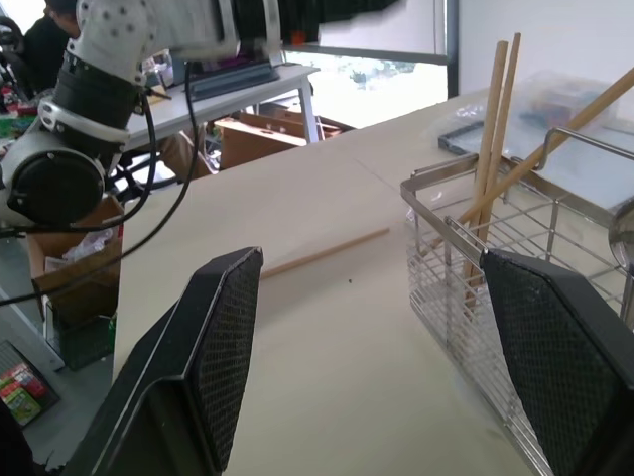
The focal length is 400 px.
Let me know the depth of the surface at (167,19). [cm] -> about 27.2 centimetres
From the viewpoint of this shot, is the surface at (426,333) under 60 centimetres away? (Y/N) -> Y
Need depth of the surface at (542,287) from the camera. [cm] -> about 7.4 centimetres
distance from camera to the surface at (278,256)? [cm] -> about 49.2 centimetres
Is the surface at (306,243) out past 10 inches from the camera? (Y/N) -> Y
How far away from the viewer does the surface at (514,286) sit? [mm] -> about 85 millimetres
